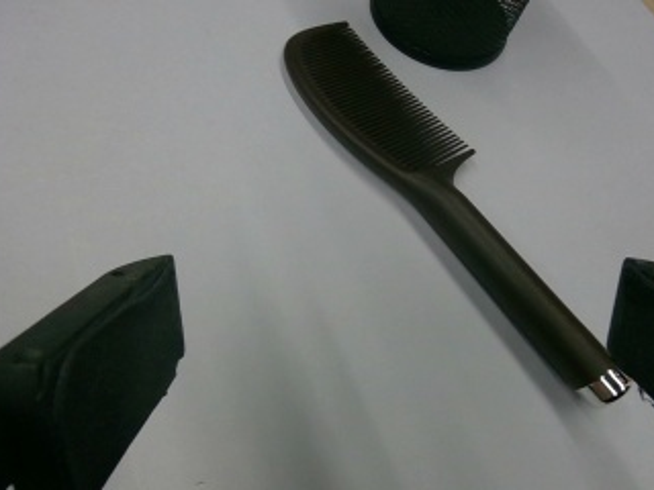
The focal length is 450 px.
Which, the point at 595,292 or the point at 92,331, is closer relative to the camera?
the point at 92,331

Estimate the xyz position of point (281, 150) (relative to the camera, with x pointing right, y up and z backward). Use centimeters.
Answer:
(-2.0, 4.3, -20.1)

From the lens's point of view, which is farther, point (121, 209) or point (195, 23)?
point (195, 23)

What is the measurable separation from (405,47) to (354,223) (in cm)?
11.2

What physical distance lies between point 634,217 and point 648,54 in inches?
5.33

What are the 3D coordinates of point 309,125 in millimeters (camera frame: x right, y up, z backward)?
(-8, 56, -209)

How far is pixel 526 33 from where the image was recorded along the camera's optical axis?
261mm

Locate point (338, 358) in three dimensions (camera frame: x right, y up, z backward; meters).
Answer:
(0.004, -0.042, -0.165)

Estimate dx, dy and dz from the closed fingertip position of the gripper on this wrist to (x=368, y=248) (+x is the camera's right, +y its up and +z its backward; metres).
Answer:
(0.001, 0.005, -0.074)

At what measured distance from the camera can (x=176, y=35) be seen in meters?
0.222

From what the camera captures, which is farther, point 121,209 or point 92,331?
point 121,209

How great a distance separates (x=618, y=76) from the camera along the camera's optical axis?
256mm

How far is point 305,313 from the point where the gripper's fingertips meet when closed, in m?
0.067

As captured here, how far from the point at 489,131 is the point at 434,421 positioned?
14.5 cm

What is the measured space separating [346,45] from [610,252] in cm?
16.7

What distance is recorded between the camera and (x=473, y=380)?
0.167 m

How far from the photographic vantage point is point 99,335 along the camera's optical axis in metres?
0.064

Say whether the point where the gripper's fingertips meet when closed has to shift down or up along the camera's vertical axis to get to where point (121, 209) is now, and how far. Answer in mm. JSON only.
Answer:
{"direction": "up", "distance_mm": 20}

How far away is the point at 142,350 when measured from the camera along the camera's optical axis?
7.4 centimetres

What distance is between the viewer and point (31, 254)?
167 mm

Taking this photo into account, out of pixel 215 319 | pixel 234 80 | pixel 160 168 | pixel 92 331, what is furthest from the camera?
pixel 234 80

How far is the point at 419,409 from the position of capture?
160 mm

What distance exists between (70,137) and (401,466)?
7.19 inches

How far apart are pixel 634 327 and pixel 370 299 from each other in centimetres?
10.4

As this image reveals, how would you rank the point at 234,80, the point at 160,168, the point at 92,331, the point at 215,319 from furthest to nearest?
1. the point at 234,80
2. the point at 160,168
3. the point at 215,319
4. the point at 92,331

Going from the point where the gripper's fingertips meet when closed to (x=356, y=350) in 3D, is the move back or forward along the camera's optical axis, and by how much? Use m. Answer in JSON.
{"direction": "forward", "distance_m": 0.055}

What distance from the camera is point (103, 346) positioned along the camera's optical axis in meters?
0.065
